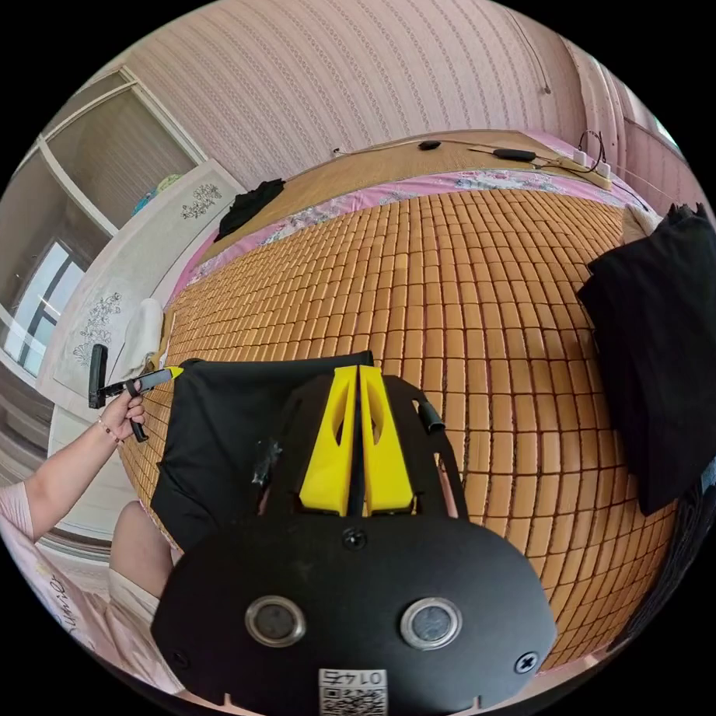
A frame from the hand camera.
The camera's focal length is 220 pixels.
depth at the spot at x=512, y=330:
23.6 cm
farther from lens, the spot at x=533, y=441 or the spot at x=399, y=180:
the spot at x=399, y=180
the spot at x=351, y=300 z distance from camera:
36.5 cm
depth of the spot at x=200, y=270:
99.7 cm
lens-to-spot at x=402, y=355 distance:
27.8 cm
